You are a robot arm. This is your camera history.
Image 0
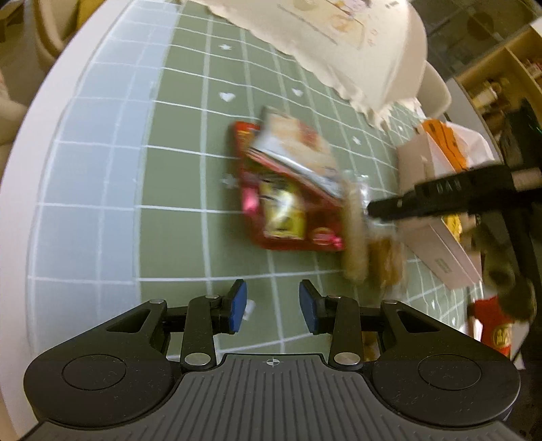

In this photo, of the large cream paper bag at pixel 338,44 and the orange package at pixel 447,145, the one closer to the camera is the large cream paper bag.
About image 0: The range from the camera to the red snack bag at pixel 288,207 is 0.18 metres.
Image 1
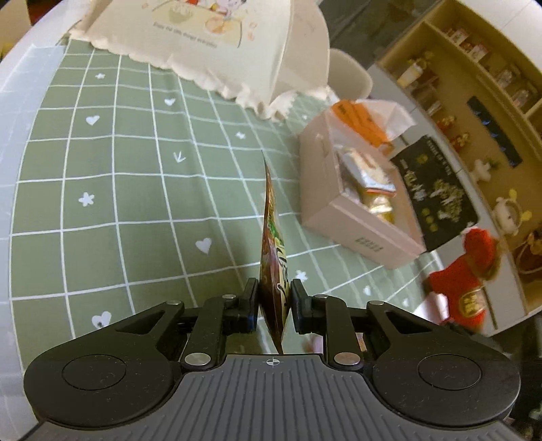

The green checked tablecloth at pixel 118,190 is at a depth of 0.19 metres.
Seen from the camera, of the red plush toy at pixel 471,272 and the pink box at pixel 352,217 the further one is the red plush toy.
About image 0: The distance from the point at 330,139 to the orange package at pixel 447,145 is 0.37 metres.
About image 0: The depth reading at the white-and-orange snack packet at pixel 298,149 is 0.20 metres.
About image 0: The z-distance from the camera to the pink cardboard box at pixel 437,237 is 0.27 metres.
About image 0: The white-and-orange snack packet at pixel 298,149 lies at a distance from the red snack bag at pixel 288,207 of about 0.05 metres.
